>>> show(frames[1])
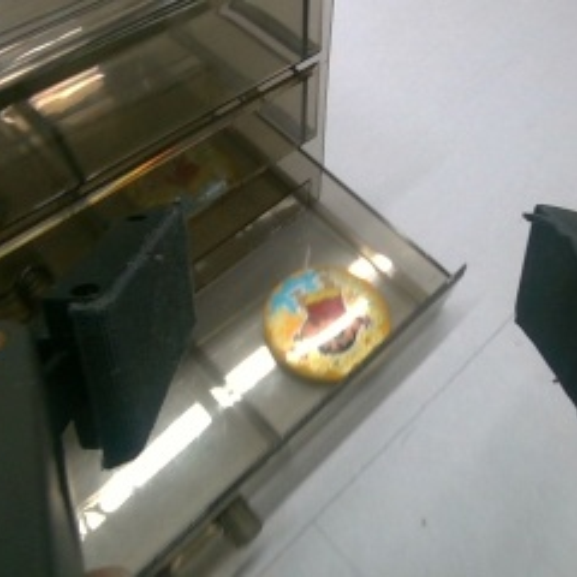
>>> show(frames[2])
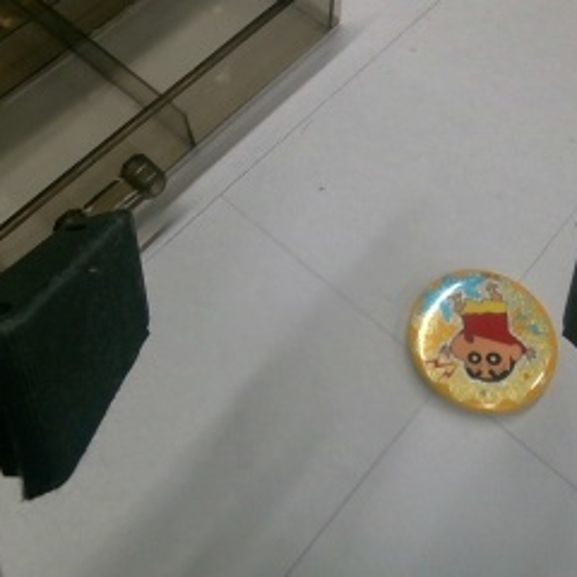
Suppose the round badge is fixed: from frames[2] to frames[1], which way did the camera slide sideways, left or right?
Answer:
right
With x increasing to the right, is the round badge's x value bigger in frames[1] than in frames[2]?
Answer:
no
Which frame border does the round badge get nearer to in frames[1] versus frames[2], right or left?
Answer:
left
